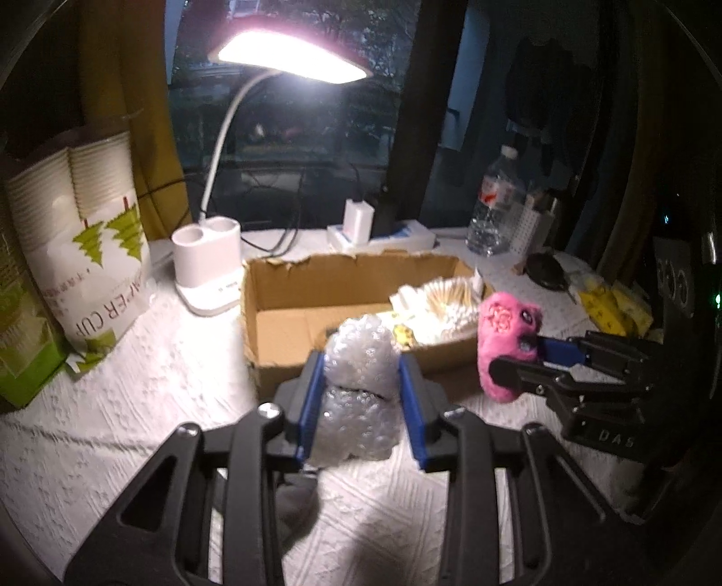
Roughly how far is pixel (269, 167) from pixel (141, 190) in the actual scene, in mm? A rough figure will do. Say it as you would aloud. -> two hundred thirty millimetres
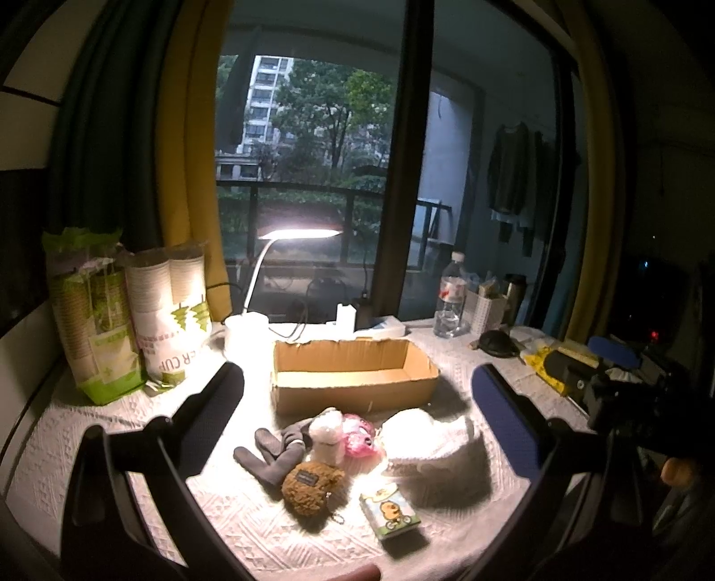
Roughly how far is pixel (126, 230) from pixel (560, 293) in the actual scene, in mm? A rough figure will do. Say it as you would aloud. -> one thousand five hundred sixty-seven millimetres
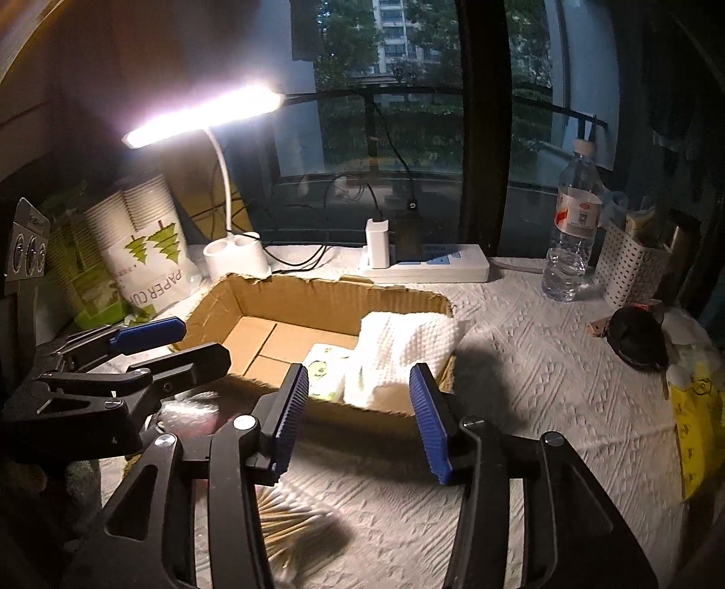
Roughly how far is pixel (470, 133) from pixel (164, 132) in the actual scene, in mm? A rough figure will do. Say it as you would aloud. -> four hundred thirty-two millimetres
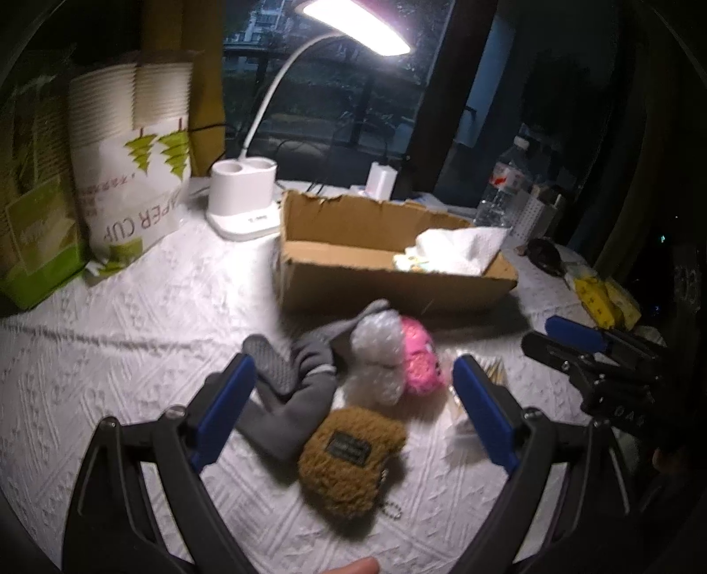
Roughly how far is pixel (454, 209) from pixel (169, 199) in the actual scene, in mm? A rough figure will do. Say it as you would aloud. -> five hundred fifty-nine millimetres
